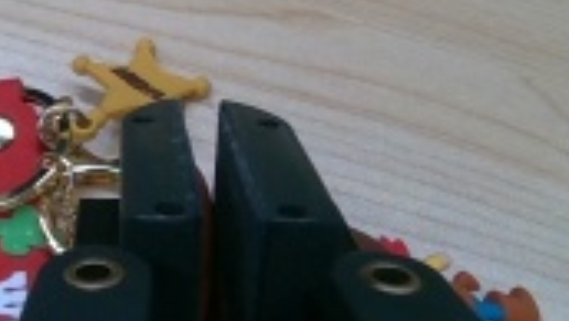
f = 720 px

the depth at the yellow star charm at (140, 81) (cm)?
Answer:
That's 14.9 cm.
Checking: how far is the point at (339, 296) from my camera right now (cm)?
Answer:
7.4 cm or so.
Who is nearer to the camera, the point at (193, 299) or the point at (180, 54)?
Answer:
The nearer one is the point at (193, 299).
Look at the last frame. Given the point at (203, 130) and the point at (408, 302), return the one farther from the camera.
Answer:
I'd go with the point at (203, 130).
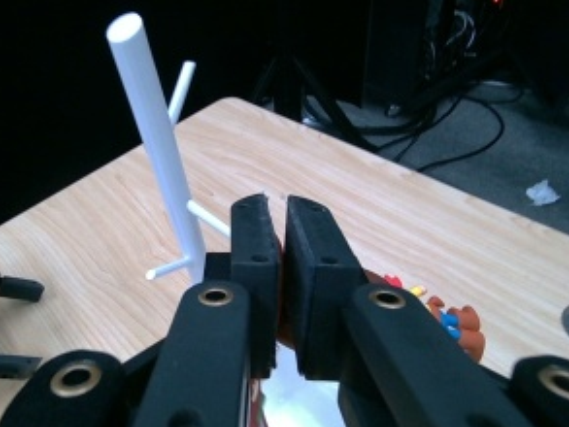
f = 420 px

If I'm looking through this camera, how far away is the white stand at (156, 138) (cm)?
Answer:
24.5 cm, roughly.
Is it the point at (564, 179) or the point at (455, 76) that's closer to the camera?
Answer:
Going with the point at (564, 179).
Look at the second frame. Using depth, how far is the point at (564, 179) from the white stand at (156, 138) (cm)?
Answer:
About 146.7 cm, straight-line.
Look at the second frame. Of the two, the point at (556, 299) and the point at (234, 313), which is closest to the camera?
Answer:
That's the point at (234, 313).
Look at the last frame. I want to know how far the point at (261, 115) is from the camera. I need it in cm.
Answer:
It's 62.4 cm away.
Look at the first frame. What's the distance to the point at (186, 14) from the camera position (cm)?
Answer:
Close to 16.7 cm.
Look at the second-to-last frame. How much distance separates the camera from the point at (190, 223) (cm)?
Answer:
8.0 cm or so.
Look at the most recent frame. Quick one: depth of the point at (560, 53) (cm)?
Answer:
134.8 cm.
